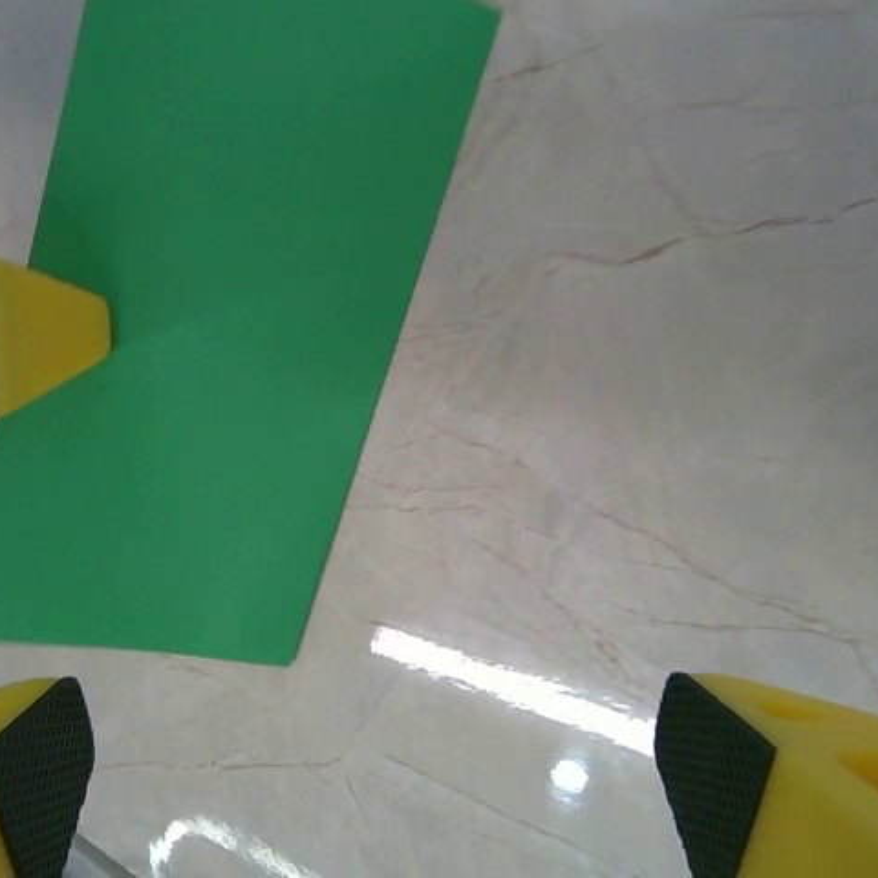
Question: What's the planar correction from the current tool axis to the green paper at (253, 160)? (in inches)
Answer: It's 1.1in left and 2.2in up in the gripper's frame.

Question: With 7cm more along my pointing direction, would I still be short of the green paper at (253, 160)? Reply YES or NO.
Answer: YES

